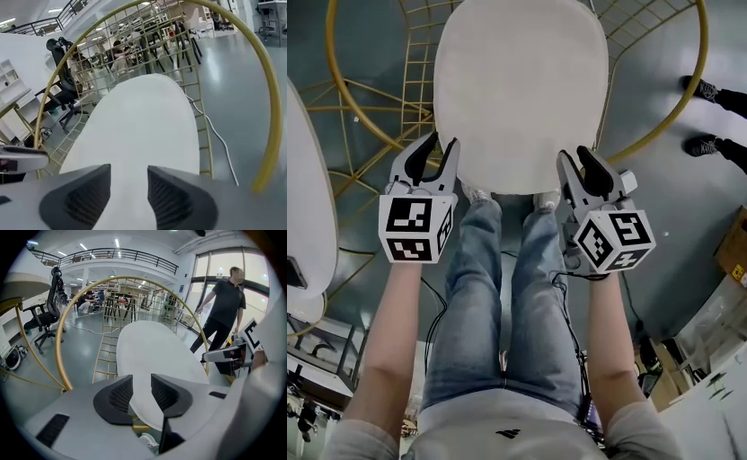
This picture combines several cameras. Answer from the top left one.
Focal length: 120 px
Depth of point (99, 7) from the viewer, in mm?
around 2978 mm
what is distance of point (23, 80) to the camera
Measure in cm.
around 199.6 cm
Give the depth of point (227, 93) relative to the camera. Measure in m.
around 0.906 m
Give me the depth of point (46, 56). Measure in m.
around 2.592 m
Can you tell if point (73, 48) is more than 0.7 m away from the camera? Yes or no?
no
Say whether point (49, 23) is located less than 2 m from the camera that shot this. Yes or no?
no
